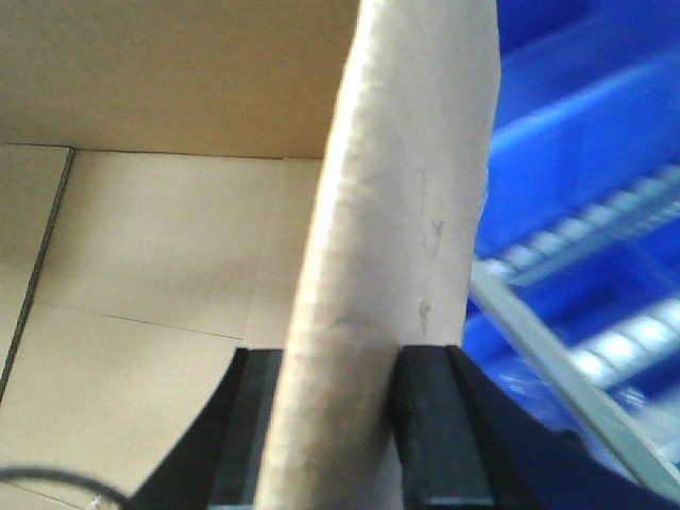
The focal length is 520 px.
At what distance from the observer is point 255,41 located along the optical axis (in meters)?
0.238

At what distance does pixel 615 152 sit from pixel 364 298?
587 millimetres

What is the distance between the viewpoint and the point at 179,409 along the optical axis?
0.329 metres

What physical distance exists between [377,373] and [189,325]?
28.2 centimetres

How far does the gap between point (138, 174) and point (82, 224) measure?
5.8 cm

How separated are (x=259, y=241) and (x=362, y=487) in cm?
27.8

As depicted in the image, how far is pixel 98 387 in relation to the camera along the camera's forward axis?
354mm

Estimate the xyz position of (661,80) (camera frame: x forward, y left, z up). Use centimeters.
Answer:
(51.6, -31.2, 15.4)

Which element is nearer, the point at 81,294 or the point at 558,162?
the point at 81,294

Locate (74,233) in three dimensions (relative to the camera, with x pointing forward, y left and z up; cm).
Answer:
(40.3, 20.0, 0.4)

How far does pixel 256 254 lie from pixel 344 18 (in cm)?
17.8

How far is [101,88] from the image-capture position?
317 mm

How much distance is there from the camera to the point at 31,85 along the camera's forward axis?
0.324 meters

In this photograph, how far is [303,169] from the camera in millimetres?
367

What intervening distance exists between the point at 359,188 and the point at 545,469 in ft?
0.160

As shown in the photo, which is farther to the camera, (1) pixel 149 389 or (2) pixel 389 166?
(1) pixel 149 389

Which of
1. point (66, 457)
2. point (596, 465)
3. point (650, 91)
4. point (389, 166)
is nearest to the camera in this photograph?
point (596, 465)

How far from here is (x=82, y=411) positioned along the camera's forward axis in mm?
352

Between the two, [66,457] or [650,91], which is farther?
[650,91]

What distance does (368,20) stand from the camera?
0.322 ft

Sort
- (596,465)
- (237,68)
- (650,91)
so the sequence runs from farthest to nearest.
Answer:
(650,91) > (237,68) > (596,465)

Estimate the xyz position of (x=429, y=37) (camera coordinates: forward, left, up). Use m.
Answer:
(0.116, -0.020, 0.044)

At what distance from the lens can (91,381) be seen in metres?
0.357
